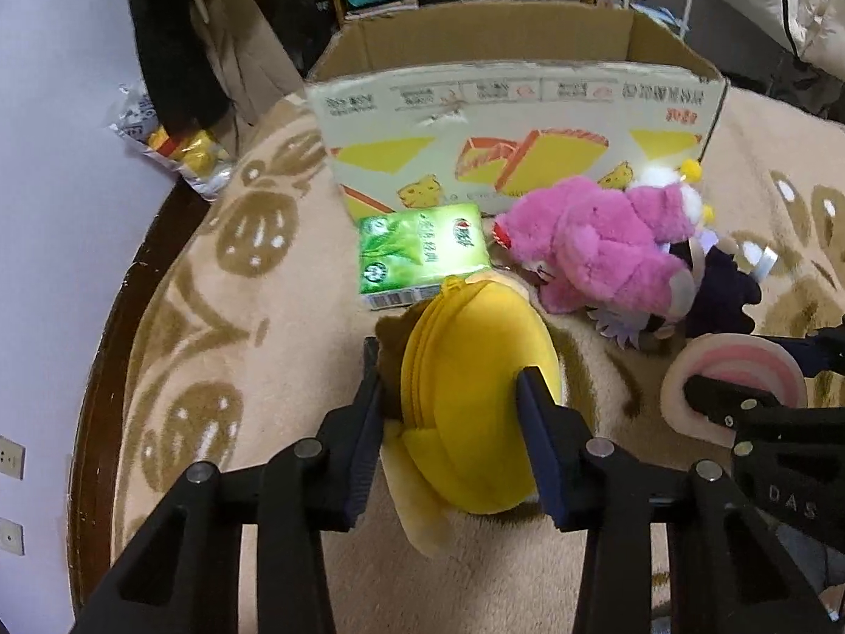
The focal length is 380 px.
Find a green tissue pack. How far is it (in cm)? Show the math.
Position in the image: (409, 250)
Edges: (359, 266), (485, 244)
Apparent size = √((485 - 359)² + (266 - 244)²) = 128 px
Real size ≈ 7.2 cm
Depth = focal length · real size / apparent size = 380 · 7.2 / 128 = 21.4 cm
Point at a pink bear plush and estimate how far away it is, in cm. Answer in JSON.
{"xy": [595, 242], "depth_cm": 15.3}
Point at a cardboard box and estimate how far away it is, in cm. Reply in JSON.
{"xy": [483, 101], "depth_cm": 17.9}
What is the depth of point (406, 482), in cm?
9.6
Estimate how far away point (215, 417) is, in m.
0.206
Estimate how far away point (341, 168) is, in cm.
21.3
